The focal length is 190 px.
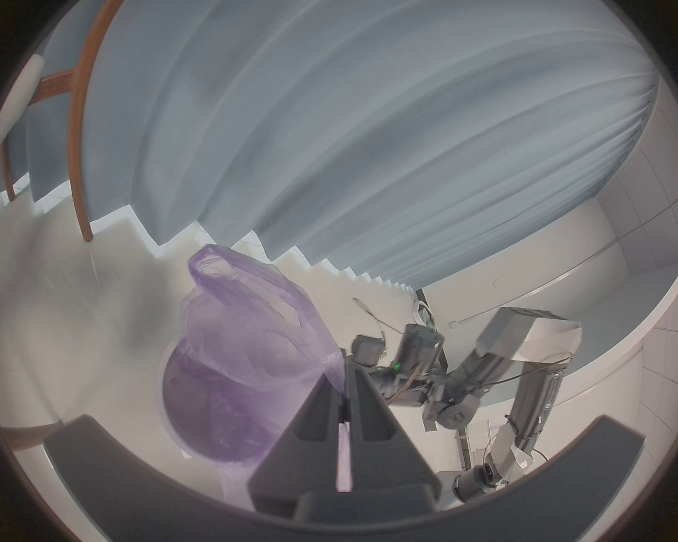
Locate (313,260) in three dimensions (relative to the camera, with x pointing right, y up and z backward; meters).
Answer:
(-0.105, 0.044, -0.785)

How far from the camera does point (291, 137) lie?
0.276 meters

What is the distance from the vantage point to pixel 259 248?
2.081 ft

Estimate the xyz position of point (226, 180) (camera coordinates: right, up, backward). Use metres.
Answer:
(-0.255, 0.206, -0.362)

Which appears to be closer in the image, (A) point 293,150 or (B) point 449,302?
(A) point 293,150

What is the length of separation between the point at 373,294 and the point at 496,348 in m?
1.058

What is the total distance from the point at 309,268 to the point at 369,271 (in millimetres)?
428

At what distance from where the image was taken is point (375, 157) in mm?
392

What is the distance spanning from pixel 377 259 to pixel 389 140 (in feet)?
2.221

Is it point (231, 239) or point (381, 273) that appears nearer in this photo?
point (231, 239)

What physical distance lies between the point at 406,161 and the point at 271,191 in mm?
308

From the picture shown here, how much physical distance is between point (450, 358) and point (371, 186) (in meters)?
2.314

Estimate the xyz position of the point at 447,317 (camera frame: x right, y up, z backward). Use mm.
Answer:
(1257, -543, -1954)

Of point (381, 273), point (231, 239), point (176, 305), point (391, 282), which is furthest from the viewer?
point (391, 282)

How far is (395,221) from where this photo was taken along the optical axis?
2.289ft

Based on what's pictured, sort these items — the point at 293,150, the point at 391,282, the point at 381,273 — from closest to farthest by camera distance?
the point at 293,150 → the point at 381,273 → the point at 391,282

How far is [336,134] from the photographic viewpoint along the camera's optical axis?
0.269m

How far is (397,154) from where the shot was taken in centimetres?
37.5

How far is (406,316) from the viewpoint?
1572mm

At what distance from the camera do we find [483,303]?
1.756m

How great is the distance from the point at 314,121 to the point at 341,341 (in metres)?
0.784

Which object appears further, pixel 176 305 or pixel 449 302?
pixel 449 302

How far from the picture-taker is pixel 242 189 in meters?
0.368
